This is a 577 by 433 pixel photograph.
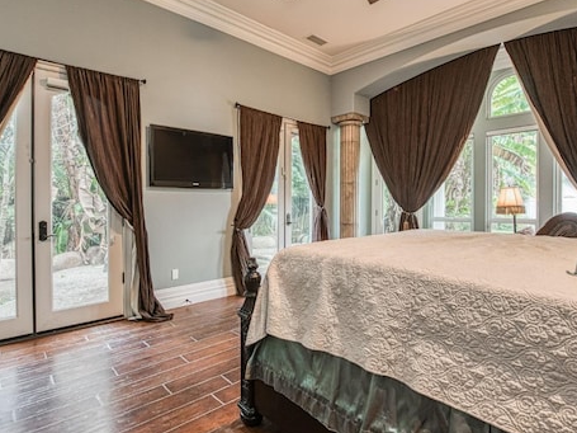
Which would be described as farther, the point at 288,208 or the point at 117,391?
the point at 288,208

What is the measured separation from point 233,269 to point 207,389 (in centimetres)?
227

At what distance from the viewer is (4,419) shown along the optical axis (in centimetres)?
202

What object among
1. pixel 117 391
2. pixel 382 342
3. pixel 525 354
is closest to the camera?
pixel 525 354

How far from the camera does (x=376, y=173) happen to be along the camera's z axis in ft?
19.7

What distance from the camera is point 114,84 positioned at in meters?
3.47

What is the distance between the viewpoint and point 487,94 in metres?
5.09

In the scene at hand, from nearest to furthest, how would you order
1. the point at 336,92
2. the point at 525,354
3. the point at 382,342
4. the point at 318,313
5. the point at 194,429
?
the point at 525,354, the point at 382,342, the point at 318,313, the point at 194,429, the point at 336,92

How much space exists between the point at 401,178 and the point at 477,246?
139 inches

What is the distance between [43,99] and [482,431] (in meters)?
3.85

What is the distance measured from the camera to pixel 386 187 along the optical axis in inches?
236

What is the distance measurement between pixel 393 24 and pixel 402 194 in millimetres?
2386

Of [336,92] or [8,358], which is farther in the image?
[336,92]

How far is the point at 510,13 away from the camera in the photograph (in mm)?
3806

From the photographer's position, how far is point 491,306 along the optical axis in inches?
41.9

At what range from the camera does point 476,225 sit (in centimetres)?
518

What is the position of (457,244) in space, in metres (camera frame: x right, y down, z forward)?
(1.03, 0.17, 2.10)

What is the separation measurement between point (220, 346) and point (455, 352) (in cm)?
223

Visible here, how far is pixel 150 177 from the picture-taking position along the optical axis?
12.5 feet

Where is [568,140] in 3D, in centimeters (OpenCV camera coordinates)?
(317, -86, 380)

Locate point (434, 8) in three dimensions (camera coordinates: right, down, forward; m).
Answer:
(1.75, -2.50, 4.04)

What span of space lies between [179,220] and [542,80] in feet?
14.8

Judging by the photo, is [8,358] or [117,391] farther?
[8,358]
